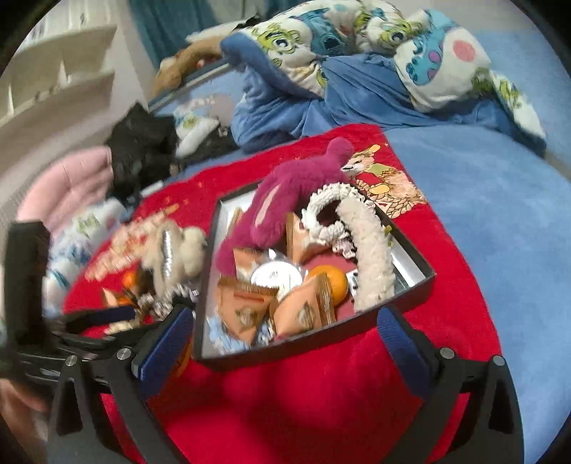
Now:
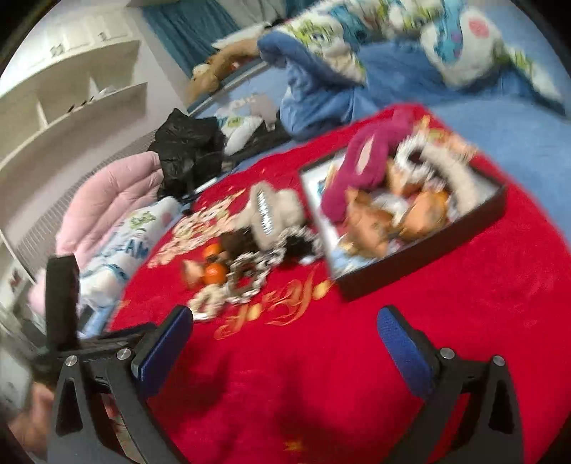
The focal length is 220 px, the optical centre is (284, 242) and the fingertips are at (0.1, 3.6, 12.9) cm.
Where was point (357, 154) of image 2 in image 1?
[260, 202]
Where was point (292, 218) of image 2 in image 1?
[191, 265]
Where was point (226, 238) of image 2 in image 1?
[140, 271]
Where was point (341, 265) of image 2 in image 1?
[213, 338]
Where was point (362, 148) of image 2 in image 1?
[267, 195]
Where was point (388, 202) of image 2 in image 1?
[277, 272]
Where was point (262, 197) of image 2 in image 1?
[168, 237]
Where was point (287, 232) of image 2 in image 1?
[173, 290]
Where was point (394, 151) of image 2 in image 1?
[304, 202]
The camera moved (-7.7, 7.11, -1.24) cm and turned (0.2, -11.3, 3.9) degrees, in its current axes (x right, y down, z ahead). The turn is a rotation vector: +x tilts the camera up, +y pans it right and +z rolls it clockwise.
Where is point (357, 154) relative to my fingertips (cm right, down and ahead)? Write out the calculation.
Match in image 1: (260, 202)
Lens distortion: too large to triangulate
Estimated depth ≈ 26.5 cm
Right of the camera ≈ 9.7 cm
Down from the camera ≈ -11.6 cm
From the fingertips = (right, down, depth) - fingertips = (9.7, -11.6, 26.5) - (0.1, 3.6, 12.9) = (9.6, -15.2, 13.6) cm
Between the fingers? no
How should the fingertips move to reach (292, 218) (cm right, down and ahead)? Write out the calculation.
Match in image 1: (191, 265)
Lens distortion: too large to triangulate
Estimated depth ≈ 30.1 cm
Right of the camera = (x - centre x) · depth / focal length = (292 - 284) · 30.1 / 220 = 1.1 cm
Down from the camera = (y - centre y) · depth / focal length = (218 - 242) · 30.1 / 220 = -3.3 cm
From the fingertips = (right, down, depth) - fingertips = (1.1, -3.3, 30.1) - (0.1, 3.6, 12.9) = (1.0, -6.9, 17.2) cm
Between the fingers? no
